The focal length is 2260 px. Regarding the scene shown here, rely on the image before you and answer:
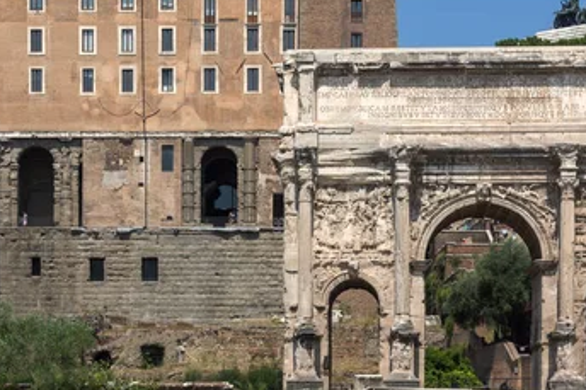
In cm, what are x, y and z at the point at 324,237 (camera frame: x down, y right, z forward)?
(109, 80, 5768)

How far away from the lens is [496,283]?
77248 millimetres

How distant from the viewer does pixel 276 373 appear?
79339mm

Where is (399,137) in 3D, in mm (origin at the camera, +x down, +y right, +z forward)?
(-1475, 2709, 57606)

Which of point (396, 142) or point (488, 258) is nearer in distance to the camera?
point (396, 142)

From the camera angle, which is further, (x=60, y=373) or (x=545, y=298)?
(x=545, y=298)

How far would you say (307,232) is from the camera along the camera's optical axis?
57257 mm

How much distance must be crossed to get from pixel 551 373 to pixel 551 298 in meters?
2.02

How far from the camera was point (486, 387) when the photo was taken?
233 feet

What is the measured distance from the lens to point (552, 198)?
57632 millimetres

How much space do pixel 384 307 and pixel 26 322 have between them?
437 inches

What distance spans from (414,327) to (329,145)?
16.8 ft

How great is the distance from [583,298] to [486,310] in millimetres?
20327

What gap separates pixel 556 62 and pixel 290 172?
24.1 feet

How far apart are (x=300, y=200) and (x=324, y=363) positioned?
4.27 metres

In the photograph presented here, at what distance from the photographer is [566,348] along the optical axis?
56.3 metres

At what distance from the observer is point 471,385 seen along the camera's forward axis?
225 ft

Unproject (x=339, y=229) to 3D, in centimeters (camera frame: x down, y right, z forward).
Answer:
(87, 119, 5769)

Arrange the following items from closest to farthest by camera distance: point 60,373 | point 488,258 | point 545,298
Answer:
1. point 60,373
2. point 545,298
3. point 488,258

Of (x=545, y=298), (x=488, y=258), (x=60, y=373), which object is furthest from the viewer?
(x=488, y=258)

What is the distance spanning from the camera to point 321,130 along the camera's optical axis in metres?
57.5

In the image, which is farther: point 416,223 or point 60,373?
point 416,223

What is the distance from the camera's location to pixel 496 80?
5824cm
